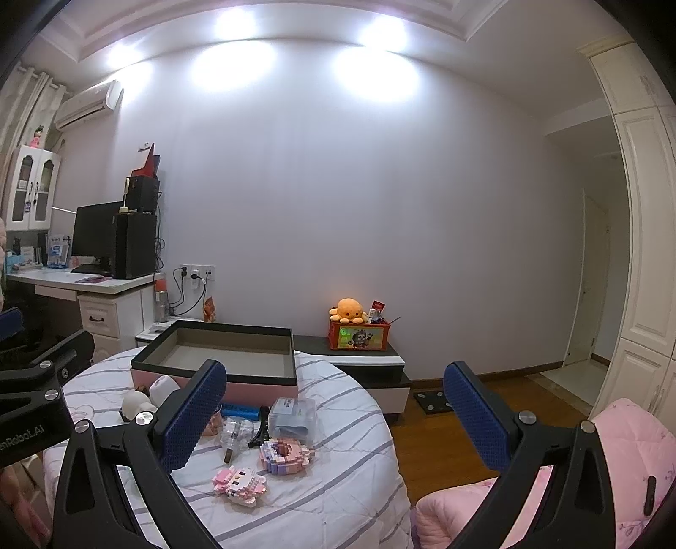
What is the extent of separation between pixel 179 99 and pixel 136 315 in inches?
58.51

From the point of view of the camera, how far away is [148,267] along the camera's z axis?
1274 millimetres

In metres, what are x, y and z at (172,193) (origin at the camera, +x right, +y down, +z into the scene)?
(-1.021, -0.610, 1.346)

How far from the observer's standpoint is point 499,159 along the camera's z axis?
1.574 metres

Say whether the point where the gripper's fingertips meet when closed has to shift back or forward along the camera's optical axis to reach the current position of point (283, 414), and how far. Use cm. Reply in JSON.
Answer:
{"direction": "forward", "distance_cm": 15.5}

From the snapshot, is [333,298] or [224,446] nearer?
[224,446]

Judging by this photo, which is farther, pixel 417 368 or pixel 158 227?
pixel 417 368

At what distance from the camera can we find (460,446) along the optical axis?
1.114 metres

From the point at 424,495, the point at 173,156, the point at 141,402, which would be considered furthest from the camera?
the point at 173,156

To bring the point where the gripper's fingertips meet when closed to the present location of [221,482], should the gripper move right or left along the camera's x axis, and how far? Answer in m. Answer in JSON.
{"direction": "left", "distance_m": 0.112}

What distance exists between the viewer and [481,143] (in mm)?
1538

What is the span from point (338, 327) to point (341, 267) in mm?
379

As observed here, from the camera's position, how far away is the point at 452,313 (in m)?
1.721

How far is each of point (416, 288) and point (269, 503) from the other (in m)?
1.605

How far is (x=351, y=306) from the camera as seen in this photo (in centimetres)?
140.6

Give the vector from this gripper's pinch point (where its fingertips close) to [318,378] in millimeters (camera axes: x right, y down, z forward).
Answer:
(-29, 133, 348)

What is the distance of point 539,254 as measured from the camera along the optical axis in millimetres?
1751

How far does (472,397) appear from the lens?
7.8 centimetres

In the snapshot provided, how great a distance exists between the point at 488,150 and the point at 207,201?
2.051 m

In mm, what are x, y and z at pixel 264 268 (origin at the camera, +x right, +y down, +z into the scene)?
(-405, -124, 1509)

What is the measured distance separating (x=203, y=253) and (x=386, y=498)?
1.559 m

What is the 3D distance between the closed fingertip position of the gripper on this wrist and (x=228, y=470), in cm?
20.5

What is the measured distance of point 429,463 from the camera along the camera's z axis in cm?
100.1

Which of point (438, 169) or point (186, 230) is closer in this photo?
point (186, 230)

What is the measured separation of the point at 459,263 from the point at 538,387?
4.805 ft

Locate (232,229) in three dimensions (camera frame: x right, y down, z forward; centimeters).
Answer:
(-60.1, -35.8, 144.5)

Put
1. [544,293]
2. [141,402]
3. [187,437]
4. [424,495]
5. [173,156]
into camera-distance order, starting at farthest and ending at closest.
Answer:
1. [544,293]
2. [173,156]
3. [424,495]
4. [141,402]
5. [187,437]
